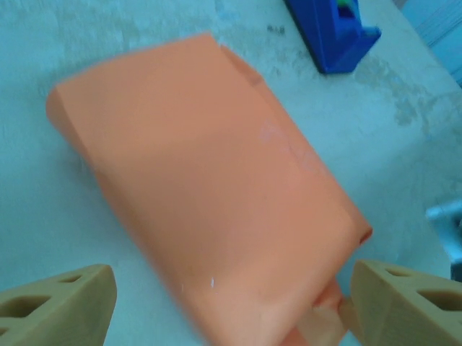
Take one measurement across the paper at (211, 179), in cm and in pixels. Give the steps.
Physical span ≈ 21.5 cm
Edge pixels: (122, 57), (306, 309)
Span in the image = √((306 − 122)² + (309 − 57)²) = 312 px
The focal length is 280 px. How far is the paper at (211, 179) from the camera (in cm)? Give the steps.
Depth = focal length × physical span / span in the image = 280 × 21.5 / 312 = 19.3 cm
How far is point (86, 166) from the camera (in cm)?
23.6
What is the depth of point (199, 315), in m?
0.163
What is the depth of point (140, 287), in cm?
21.7
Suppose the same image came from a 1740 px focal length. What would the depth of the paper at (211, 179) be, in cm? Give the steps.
Depth = focal length × physical span / span in the image = 1740 × 21.5 / 312 = 119.9 cm
